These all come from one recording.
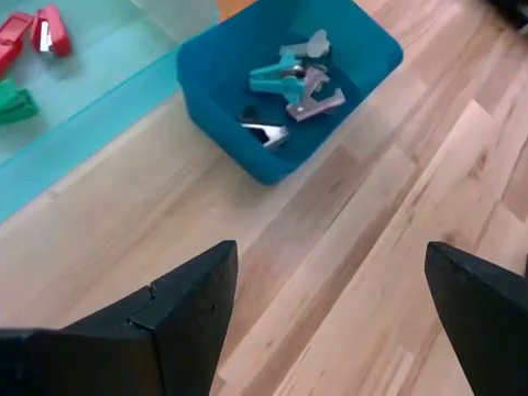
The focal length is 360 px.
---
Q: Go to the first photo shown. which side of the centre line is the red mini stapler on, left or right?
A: Left.
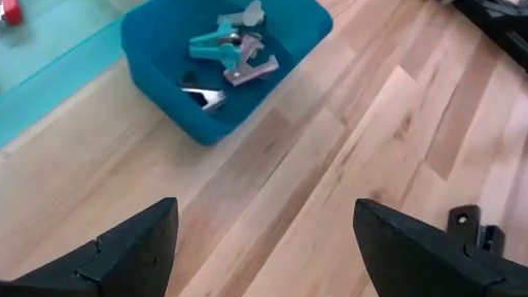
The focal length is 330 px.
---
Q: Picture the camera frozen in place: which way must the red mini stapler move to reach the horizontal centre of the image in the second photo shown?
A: Right.
